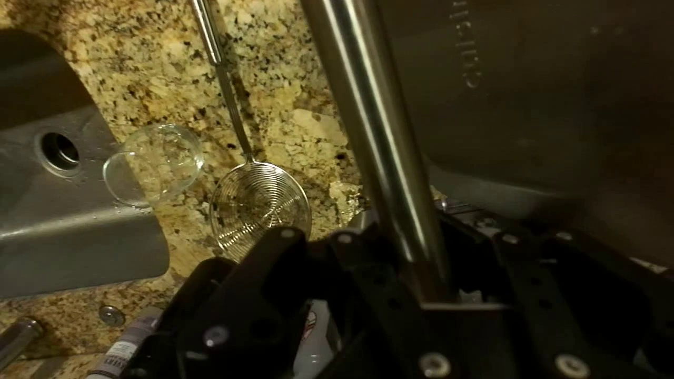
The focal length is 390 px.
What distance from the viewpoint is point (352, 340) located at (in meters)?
0.086

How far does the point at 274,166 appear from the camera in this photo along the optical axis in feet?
1.633

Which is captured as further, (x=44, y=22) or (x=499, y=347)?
(x=44, y=22)

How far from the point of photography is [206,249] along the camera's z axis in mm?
581

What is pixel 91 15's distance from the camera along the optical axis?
45.0cm

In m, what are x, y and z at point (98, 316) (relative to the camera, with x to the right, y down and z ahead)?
(-0.425, 0.222, 0.682)

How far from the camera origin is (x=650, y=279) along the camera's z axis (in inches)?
4.18

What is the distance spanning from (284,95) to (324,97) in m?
0.048

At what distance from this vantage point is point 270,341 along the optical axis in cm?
8.5

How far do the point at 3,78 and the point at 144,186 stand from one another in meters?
0.507

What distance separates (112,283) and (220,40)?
461mm

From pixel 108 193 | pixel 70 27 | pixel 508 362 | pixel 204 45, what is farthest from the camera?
pixel 108 193

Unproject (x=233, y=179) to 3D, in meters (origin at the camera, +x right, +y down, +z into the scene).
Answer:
(-0.141, -0.015, 0.516)

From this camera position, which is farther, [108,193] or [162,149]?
[108,193]

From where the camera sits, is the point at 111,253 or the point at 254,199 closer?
the point at 254,199

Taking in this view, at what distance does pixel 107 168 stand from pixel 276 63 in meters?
0.216

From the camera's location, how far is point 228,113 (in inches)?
18.87

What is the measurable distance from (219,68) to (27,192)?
760 mm

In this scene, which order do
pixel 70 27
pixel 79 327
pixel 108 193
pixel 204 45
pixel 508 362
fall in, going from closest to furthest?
pixel 508 362
pixel 204 45
pixel 70 27
pixel 79 327
pixel 108 193

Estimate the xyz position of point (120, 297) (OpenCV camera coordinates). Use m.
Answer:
(-0.370, 0.181, 0.653)

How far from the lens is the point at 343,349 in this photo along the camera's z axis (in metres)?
0.084

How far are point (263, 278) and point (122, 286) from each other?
25.52 inches

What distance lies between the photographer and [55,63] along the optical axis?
0.729 metres
